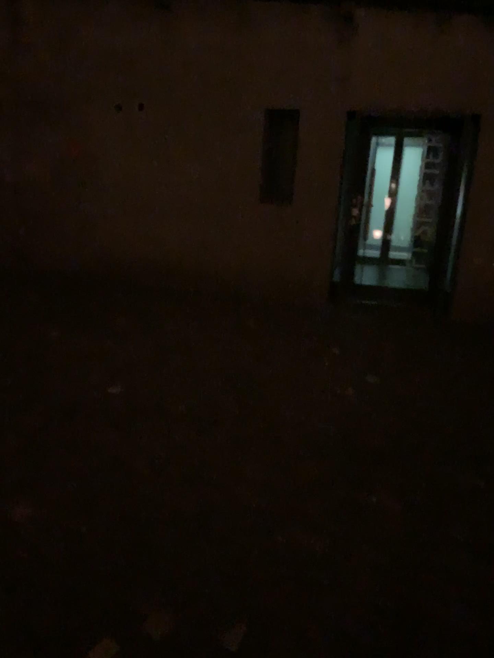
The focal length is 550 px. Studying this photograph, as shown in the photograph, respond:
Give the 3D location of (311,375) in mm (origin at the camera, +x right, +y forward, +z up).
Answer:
(449, 3799, -368)

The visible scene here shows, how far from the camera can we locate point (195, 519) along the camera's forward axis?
2.26 meters

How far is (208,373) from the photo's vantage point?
376 centimetres

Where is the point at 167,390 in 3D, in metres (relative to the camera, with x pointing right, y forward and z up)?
(-0.49, 3.45, -0.43)

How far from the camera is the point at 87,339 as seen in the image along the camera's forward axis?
423 centimetres

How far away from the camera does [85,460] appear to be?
2.65m

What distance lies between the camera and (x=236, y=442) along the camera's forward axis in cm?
288

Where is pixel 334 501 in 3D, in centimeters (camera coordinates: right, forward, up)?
(39, 242, -79)

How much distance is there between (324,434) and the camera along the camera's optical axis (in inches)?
118

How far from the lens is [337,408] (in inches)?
131

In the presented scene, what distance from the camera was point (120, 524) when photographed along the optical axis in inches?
86.9

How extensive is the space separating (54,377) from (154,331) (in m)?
1.10

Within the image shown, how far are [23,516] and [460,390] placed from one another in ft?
8.98

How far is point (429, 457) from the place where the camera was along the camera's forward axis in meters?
2.81

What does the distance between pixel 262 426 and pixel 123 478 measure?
0.85 m
